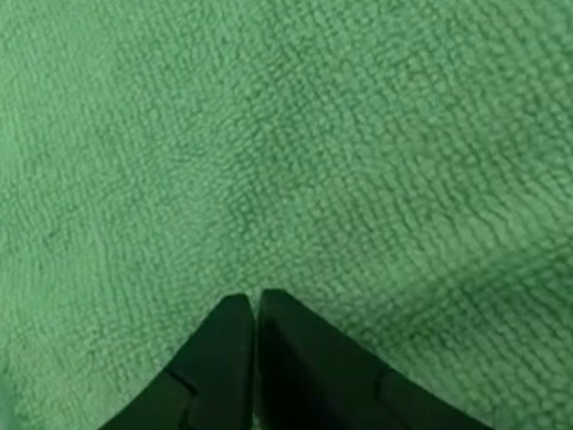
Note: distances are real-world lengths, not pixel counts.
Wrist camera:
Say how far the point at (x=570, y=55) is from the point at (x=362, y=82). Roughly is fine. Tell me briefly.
Around 30 millimetres, point to point.
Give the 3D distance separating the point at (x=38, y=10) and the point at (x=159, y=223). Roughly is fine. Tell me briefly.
Straight line: 64 millimetres.
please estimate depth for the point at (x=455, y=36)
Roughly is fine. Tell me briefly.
The camera is 100 millimetres from the point at (x=455, y=36).
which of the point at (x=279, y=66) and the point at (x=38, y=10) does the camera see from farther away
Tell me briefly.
The point at (x=38, y=10) is farther.
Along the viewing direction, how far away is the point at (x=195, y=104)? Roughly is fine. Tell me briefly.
It's roughly 118 millimetres from the lens.
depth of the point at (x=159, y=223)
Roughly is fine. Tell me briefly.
The point at (x=159, y=223) sits about 119 millimetres away.
